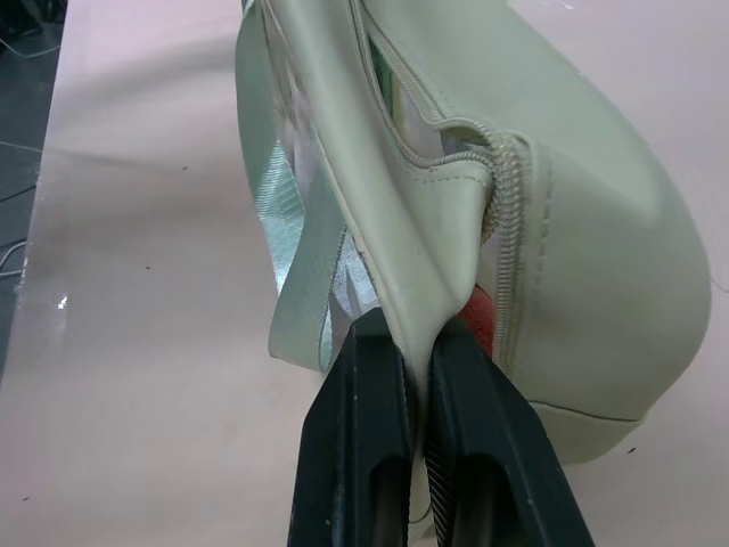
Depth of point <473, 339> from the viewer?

approx. 3.0in

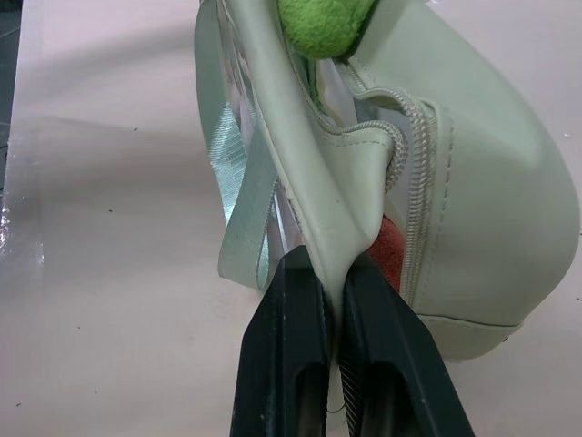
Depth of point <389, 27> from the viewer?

approx. 4.2in

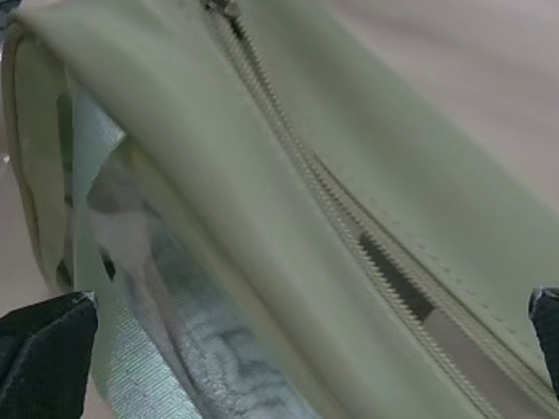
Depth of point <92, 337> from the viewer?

approx. 3.9in

